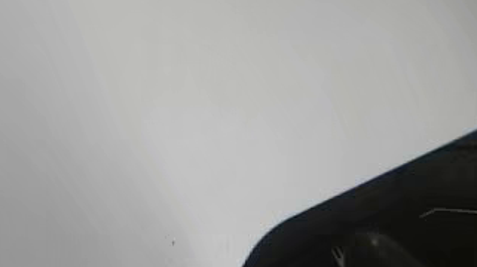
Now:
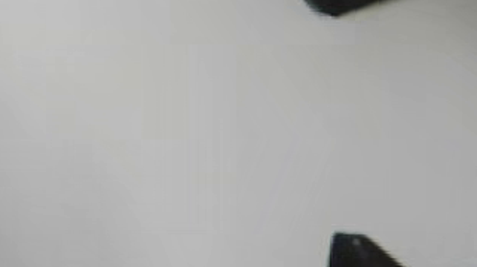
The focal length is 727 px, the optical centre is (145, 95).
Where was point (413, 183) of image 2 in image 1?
[320, 101]
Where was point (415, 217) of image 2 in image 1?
[321, 139]
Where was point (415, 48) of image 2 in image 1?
out of view
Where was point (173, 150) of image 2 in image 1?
[69, 96]
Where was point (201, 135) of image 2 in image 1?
[97, 75]
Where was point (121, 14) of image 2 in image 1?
out of view
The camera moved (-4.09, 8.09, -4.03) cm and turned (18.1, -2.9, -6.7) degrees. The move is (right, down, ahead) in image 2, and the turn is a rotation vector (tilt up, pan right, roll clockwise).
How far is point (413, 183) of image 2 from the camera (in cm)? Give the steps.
Match in image 1: (320, 101)
Lens distortion: small
Corrected for the turn = (320, 101) rotated by (-18.1, 2.9, 6.7) degrees = (355, 366)
Shift in y = 366 - 183 = 183 px
Pixels from centre = 366 - 95 = 271 px
Depth = (focal length * move down - pixels from centre * move ahead) / shift = (727 * 8.09 - 271 * (-4.03)) / 183 = (5881.43 - (-1092.13)) / 183 = 6973.56 / 183 = 38.1 cm
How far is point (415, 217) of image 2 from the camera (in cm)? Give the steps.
Match in image 1: (321, 139)
Lens distortion: small
Corrected for the turn = (321, 139) rotated by (-18.1, 2.9, 6.7) degrees = (355, 410)
Shift in y = 410 - 217 = 193 px
Pixels from centre = 410 - 95 = 315 px
Depth = (focal length * move down - pixels from centre * move ahead) / shift = (727 * 8.09 - 315 * (-4.03)) / 193 = (5881.43 - (-1269.45)) / 193 = 7150.88 / 193 = 37.1 cm
